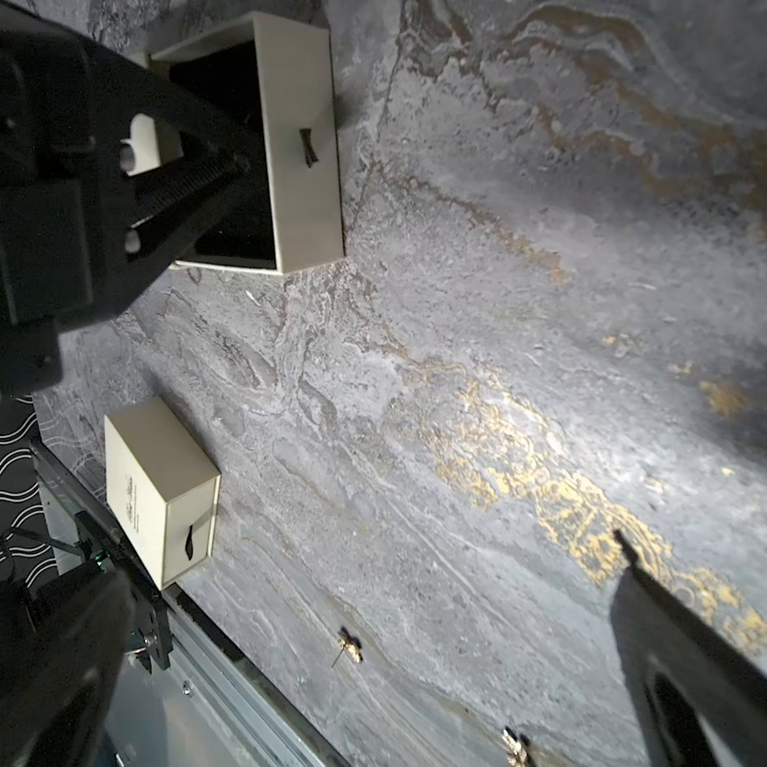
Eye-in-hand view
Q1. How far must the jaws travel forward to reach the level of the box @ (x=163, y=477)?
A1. roughly 6.0 inches

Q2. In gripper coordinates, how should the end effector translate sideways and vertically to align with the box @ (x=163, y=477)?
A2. left 5.0 inches / down 4.5 inches

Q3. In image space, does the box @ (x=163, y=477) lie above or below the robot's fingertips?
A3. above

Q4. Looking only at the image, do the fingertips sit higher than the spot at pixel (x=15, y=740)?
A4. yes

